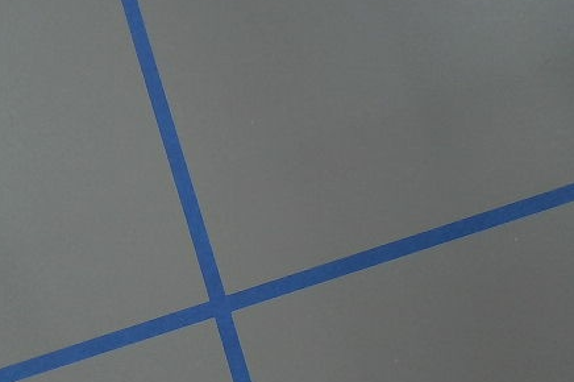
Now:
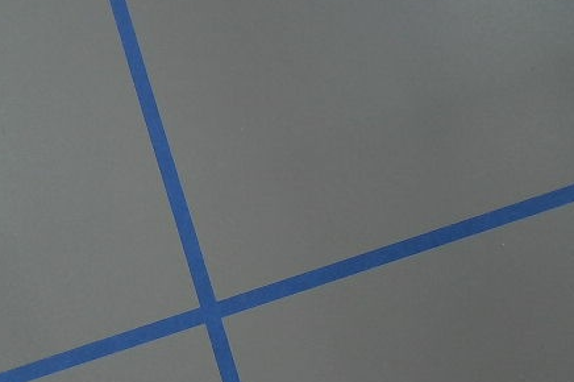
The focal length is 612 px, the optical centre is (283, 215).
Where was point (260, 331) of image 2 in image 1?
[269, 325]
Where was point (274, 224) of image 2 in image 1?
[284, 218]
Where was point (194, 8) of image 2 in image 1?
[204, 1]
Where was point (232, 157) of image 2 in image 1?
[242, 151]
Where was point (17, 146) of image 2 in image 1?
[26, 139]
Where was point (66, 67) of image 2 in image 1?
[75, 60]
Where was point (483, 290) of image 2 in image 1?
[494, 285]
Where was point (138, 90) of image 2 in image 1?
[148, 83]
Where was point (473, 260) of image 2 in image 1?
[484, 255]
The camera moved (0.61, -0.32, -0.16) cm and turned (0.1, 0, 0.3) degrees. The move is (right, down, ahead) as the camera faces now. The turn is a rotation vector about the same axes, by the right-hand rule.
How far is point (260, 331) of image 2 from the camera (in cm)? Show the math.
In image 1: (269, 325)
Lens distortion: small
Without the rotation = (269, 325) rotated by (-0.1, 0, -0.3) degrees = (270, 326)
Parallax in x = 270 - 260 = 10 px
Pixels from centre = 270 - 283 = -13 px
Depth = (focal length * move right - pixels from centre * move ahead) / parallax = (612 * 0.61 - (-13) * (-0.16)) / 10 = (373.32 - 2.08) / 10 = 371.24 / 10 = 37.1 cm
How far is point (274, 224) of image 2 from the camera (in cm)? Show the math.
In image 1: (284, 218)
Lens distortion: small
Without the rotation = (284, 218) rotated by (-0.1, 0, -0.3) degrees = (284, 219)
Parallax in x = 284 - 274 = 10 px
Pixels from centre = 284 - 283 = 1 px
Depth = (focal length * move right - pixels from centre * move ahead) / parallax = (612 * 0.61 - 1 * (-0.16)) / 10 = (373.32 - (-0.16)) / 10 = 373.48 / 10 = 37.3 cm
